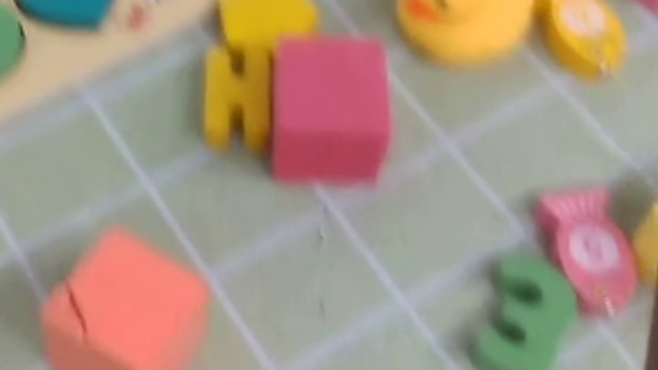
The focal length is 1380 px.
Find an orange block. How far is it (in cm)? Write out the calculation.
Position in the image: (123, 323)
Opposite edges: (61, 283), (187, 361)
Apparent size = sqrt((187 - 61)**2 + (361 - 283)**2) = 148 px
Physical size ~ 4.4 cm
Depth = focal length * physical size / apparent size = 1380 * 4.4 / 148 = 41.0 cm
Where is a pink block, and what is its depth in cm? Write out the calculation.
Position in the image: (330, 78)
Opposite edges: (332, 37), (332, 182)
Apparent size = 182 - 37 = 145 px
Physical size ~ 4.7 cm
Depth = focal length * physical size / apparent size = 1380 * 4.7 / 145 = 44.7 cm
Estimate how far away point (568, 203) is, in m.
0.442
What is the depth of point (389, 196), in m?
0.452
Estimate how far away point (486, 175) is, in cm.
45.9
